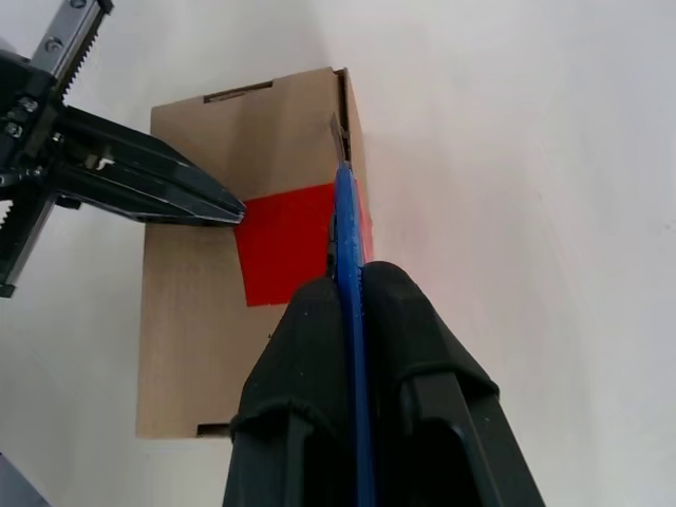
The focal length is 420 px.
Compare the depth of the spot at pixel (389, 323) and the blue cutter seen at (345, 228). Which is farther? The blue cutter seen at (345, 228) is the more distant one.
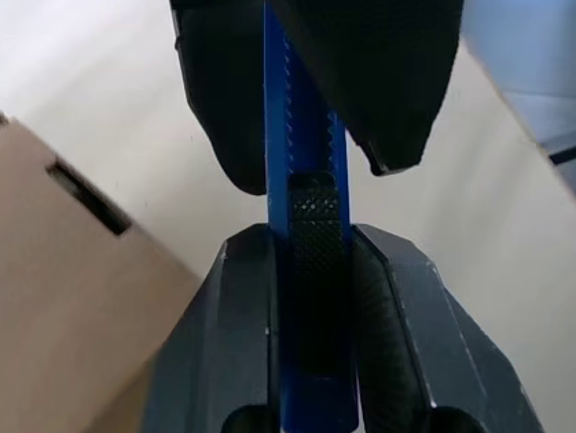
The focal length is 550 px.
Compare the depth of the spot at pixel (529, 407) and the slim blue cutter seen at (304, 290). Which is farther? The slim blue cutter seen at (304, 290) is the more distant one.
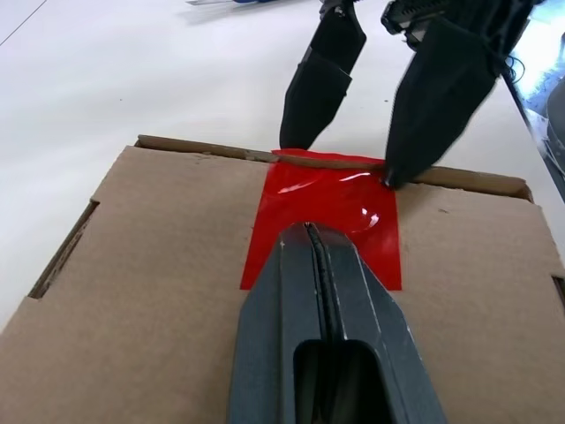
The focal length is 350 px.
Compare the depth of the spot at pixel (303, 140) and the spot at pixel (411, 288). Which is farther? The spot at pixel (303, 140) is the more distant one.
